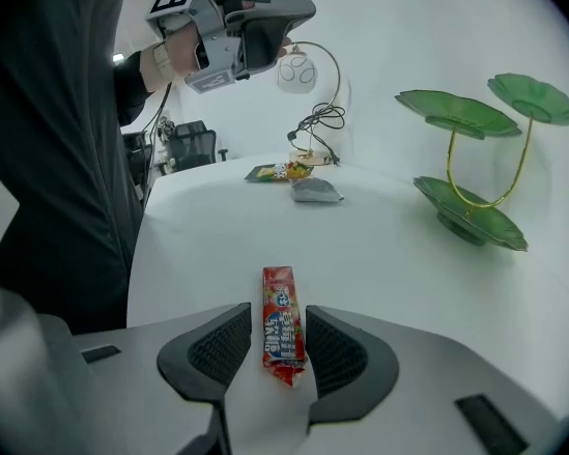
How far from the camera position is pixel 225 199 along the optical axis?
29.9 centimetres

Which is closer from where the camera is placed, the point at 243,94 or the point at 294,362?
the point at 294,362

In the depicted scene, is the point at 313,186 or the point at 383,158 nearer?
the point at 313,186

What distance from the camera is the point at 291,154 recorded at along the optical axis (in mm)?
534

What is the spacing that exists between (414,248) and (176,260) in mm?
309

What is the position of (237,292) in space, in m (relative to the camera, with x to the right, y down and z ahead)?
(-0.044, 0.062, 0.138)

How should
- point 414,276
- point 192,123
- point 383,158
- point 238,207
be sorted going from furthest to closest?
point 192,123, point 383,158, point 238,207, point 414,276

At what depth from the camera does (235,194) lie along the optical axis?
318 mm

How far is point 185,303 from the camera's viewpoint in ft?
0.411

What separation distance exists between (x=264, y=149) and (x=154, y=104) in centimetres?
477.5

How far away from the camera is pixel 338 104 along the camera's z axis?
0.451 meters

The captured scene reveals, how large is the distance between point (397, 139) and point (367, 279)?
1.442 ft

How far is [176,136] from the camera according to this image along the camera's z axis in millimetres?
1272

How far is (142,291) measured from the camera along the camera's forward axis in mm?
129

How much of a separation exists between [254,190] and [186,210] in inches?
5.80

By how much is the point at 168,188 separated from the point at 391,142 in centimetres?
66.2

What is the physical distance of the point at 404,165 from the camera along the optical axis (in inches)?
14.61

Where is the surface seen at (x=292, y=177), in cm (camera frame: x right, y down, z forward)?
(1.9, -11.4, 34.9)

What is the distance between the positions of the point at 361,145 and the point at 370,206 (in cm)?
31.5

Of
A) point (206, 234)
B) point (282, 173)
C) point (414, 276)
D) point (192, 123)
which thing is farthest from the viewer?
point (192, 123)

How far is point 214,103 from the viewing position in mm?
1337

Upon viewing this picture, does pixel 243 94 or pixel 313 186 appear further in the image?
pixel 243 94

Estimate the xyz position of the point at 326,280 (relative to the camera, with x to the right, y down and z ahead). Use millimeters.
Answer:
(42, 52, 148)
